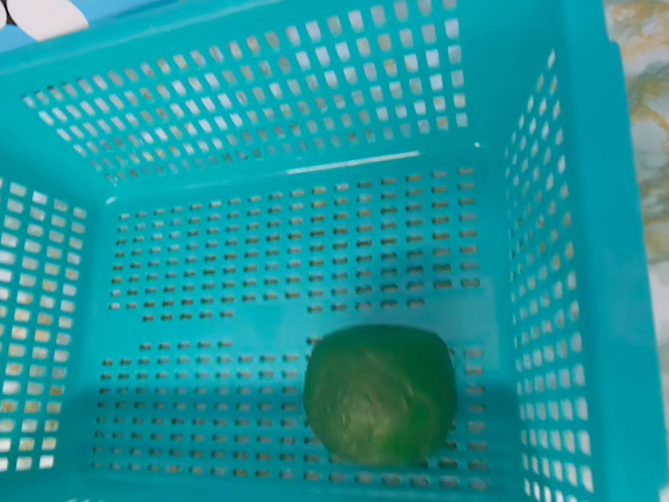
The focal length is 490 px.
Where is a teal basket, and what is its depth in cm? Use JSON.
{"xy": [299, 156], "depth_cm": 30.8}
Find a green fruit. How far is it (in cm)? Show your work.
Position in the image: (381, 376)
Edges: (303, 395), (457, 395)
Apparent size = 457 - 303 = 154 px
Real size ≈ 6.9 cm
Distance from the camera = focal length × real size / apparent size = 490 × 6.9 / 154 = 22.0 cm
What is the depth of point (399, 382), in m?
0.203
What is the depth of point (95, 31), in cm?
25.1
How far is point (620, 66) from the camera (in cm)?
17.0
